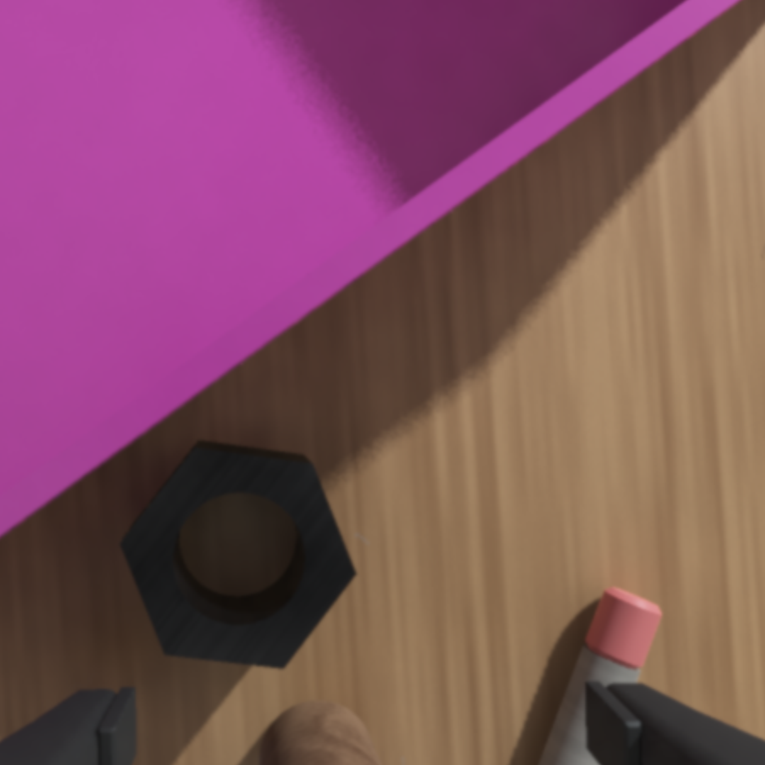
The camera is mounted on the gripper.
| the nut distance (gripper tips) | 2.2 cm |
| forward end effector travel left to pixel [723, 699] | 2.3 cm |
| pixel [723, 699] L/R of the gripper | right |
